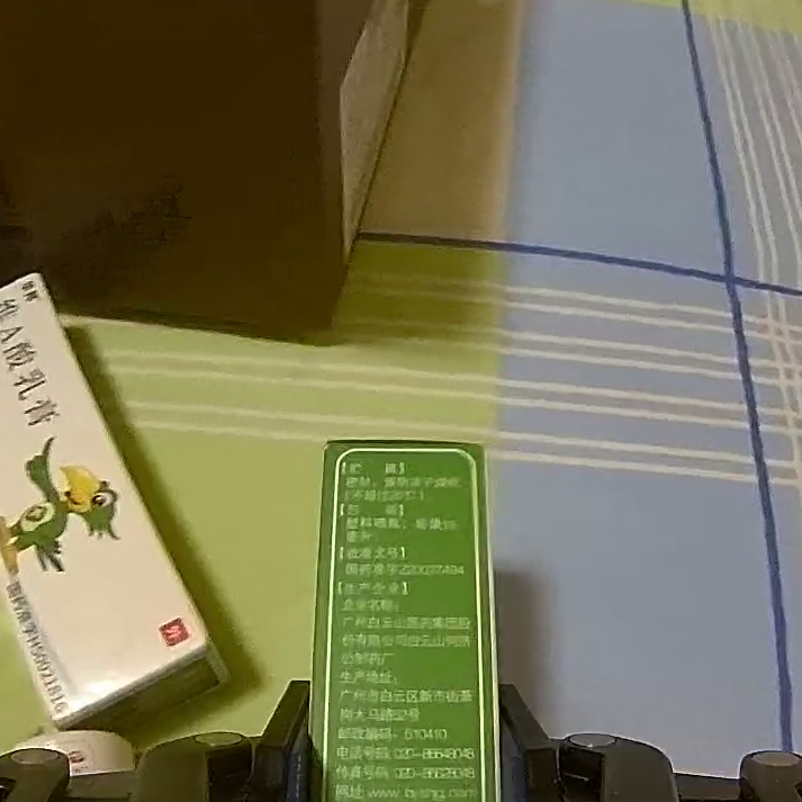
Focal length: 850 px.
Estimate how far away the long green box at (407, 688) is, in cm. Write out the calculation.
True span ~ 2.8 cm
Edge pixels: (311, 688), (498, 688)
Span in pixels = 498 - 311 = 187 px
Distance from the camera = focal length * true span / span in pixels = 850 * 2.8 / 187 = 12.7 cm
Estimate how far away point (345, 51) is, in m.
0.172
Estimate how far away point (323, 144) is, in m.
0.174
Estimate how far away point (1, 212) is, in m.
0.202
